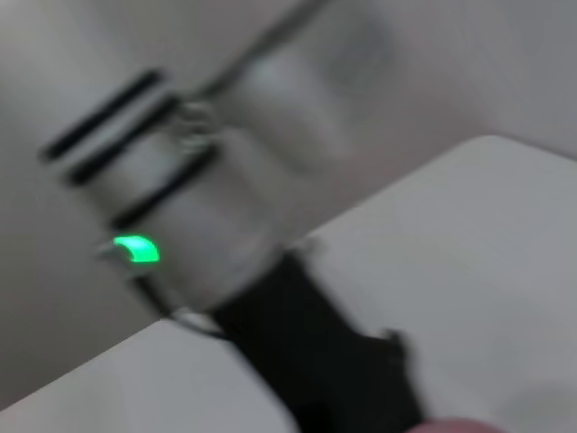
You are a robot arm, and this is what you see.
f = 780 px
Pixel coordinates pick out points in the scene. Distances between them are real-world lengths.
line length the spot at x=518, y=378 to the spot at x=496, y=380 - 0.014 m
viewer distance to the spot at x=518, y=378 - 0.503 m
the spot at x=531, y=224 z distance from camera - 0.634 m
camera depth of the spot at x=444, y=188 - 0.729 m
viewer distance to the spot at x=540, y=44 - 0.643 m
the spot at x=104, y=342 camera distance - 1.303 m
